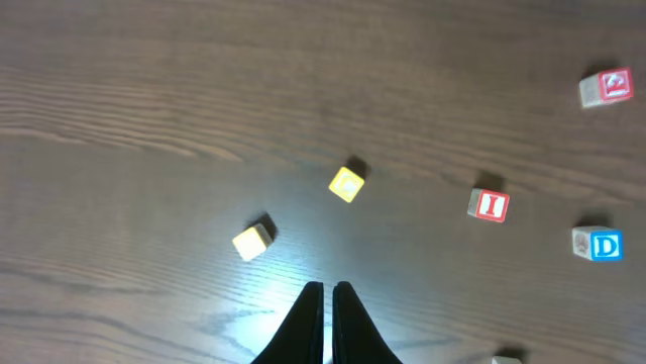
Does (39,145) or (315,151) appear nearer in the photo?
(315,151)

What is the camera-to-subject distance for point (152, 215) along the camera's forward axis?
422mm

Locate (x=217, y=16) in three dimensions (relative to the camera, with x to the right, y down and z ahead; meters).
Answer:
(-0.135, -0.205, 0.404)

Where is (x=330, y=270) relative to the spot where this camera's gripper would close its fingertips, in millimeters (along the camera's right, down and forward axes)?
(6, 73, 303)

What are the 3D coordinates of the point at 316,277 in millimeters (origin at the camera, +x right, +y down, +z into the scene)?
(-12, 116, 400)

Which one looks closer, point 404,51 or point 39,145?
point 404,51

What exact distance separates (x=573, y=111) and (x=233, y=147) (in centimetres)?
39.4

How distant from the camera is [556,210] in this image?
36.6cm

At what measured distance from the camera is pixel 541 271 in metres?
0.37

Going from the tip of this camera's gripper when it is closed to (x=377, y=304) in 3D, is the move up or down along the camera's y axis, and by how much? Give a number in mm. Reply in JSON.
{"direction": "down", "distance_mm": 113}

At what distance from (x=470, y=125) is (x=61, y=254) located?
0.55 metres

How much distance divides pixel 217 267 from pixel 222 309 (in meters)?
0.06

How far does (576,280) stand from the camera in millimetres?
366

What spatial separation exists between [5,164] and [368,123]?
0.49 metres

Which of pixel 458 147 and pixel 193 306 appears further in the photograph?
pixel 193 306

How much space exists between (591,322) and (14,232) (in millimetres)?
738

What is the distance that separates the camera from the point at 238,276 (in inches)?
16.20

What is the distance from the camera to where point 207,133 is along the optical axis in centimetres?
41.0

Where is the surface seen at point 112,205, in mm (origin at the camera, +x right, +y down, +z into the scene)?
(-281, 31, 428)

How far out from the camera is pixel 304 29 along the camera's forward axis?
0.39 meters

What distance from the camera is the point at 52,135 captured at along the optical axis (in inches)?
17.14

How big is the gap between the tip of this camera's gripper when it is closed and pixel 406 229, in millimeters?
306

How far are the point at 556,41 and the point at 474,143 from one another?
5.54 inches

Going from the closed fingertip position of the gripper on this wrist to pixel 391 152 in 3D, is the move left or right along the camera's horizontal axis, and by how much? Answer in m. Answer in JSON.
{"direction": "right", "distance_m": 0.077}

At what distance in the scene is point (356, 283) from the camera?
0.40 metres
